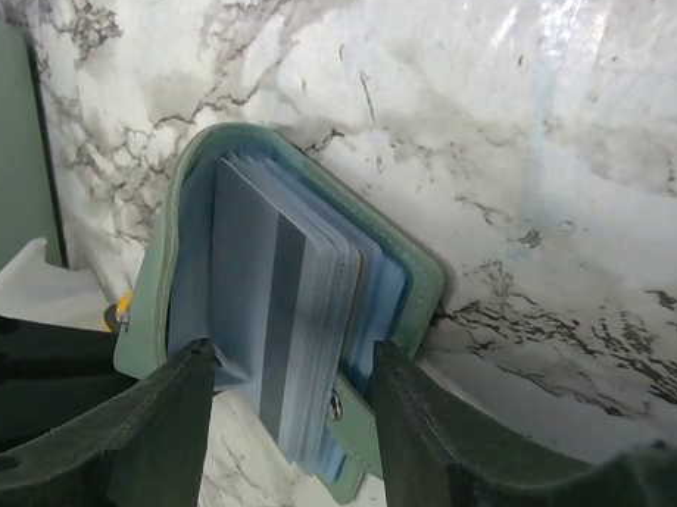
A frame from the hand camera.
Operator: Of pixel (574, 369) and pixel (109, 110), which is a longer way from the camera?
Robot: Pixel (109, 110)
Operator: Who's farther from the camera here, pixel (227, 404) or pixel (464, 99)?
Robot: Pixel (227, 404)
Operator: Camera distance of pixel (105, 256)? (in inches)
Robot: 13.7 inches
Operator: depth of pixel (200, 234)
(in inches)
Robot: 6.8 inches
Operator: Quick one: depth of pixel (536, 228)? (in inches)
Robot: 4.7 inches
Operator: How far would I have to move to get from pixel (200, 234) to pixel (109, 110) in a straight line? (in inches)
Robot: 6.0 inches
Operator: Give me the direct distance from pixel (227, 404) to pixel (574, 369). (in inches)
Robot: 6.9 inches
